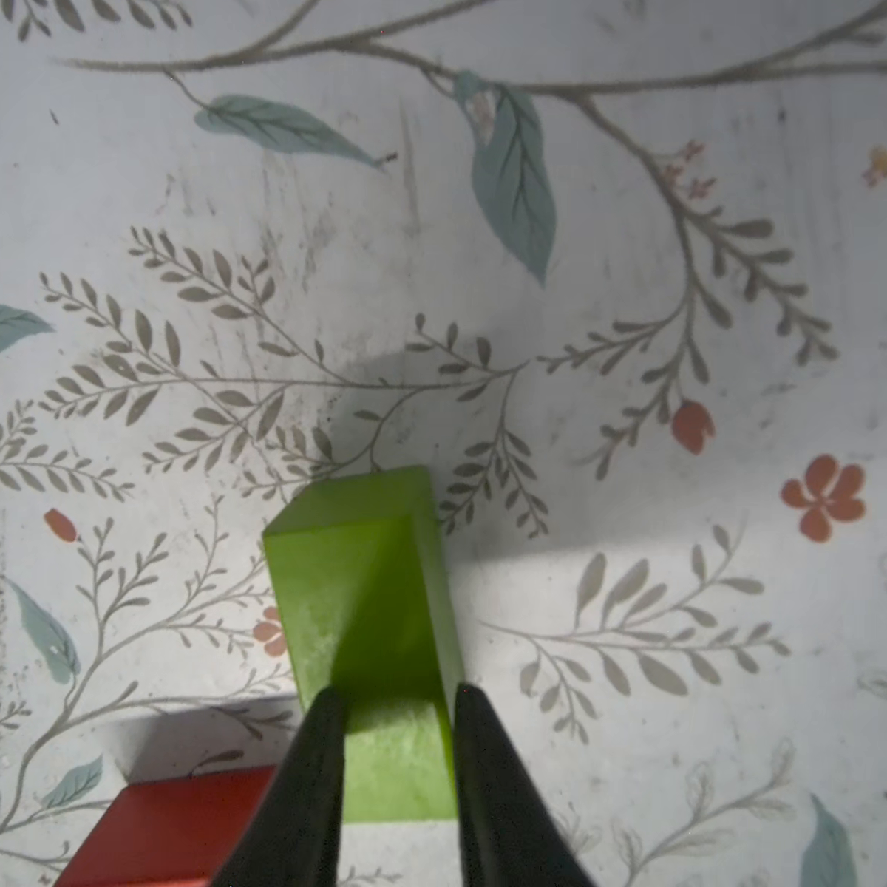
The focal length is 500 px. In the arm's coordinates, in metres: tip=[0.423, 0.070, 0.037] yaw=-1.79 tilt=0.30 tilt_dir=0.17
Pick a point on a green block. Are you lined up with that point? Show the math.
Green block: pixel (352, 540)
Where the gripper would land: (409, 718)
Offset right in the picture ~ -0.011 m
Offset up in the picture ~ 0.034 m
Picture right, in the arm's axes = (cos(yaw), sin(yaw)) = (cos(-1.79), sin(-1.79)) = (-0.217, -0.976)
Picture up, in the arm's axes = (-sin(yaw), cos(yaw)) = (0.976, -0.217)
Move = offset right * picture right + offset up * picture up = -0.011 * (-0.217, -0.976) + 0.034 * (0.976, -0.217) = (0.036, 0.003) m
New position = tip + move = (0.423, 0.070) + (0.036, 0.003) = (0.459, 0.073) m
Length of the move = sqrt(0.036**2 + 0.003**2) = 0.036 m
Lined up (within 0.02 m)? 0.036 >= 0.02, so no
